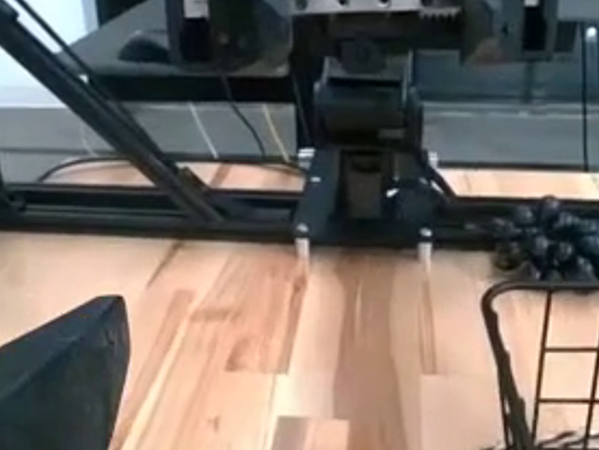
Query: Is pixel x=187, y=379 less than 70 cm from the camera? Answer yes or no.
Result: Yes
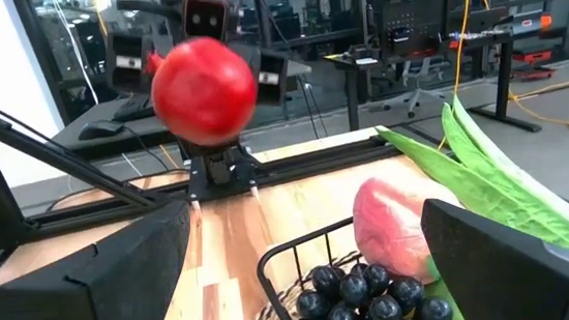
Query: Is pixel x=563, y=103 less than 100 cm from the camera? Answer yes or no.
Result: No
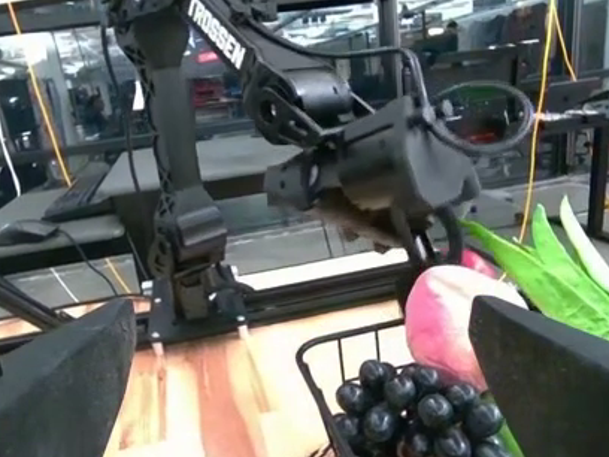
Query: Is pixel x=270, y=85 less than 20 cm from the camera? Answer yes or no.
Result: No
